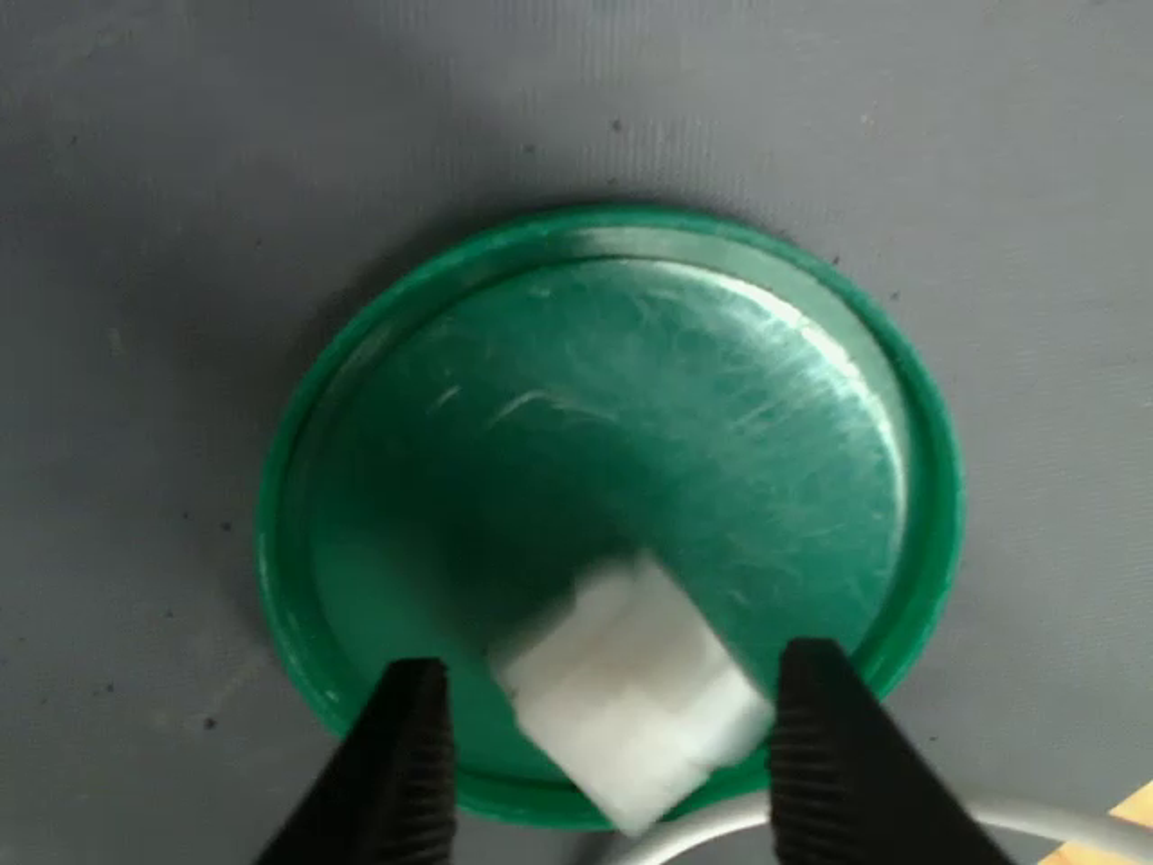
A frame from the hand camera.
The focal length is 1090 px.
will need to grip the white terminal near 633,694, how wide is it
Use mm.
~27 millimetres
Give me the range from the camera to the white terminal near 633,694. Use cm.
~13.9 centimetres
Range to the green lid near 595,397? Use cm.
~13.3 centimetres
